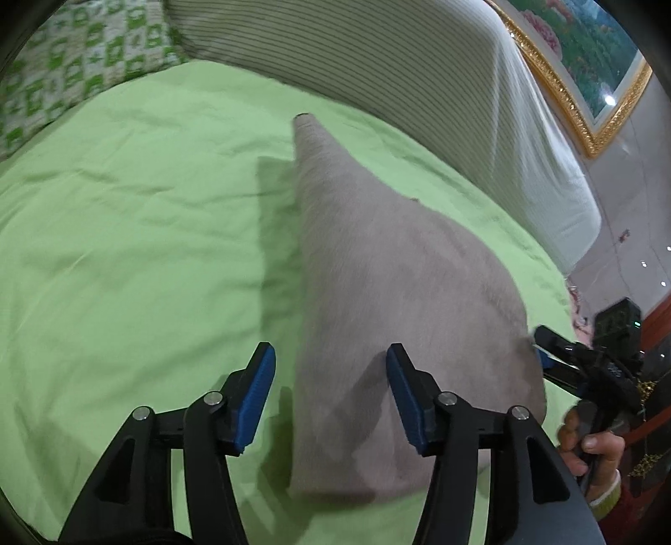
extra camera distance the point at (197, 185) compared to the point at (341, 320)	58 mm
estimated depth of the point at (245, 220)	194 mm
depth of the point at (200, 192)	186 mm
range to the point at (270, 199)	219 mm
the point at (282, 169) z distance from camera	244 mm
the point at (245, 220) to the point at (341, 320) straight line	117 mm
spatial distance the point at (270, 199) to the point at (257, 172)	36 mm
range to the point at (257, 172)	227 mm
